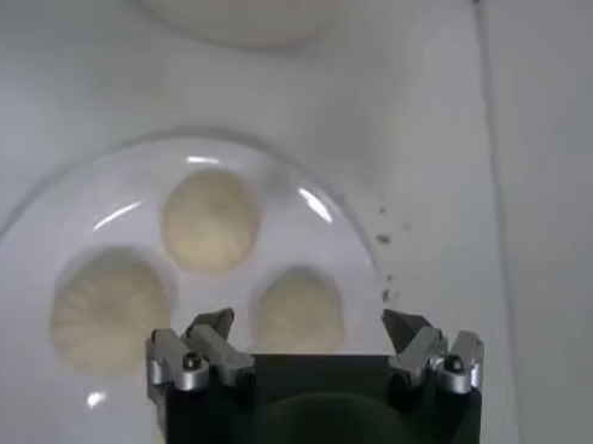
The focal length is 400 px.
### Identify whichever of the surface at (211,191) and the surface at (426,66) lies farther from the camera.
surface at (426,66)

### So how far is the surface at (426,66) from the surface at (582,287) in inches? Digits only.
10.1

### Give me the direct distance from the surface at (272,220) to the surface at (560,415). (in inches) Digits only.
13.3

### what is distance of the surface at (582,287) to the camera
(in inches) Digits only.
14.4

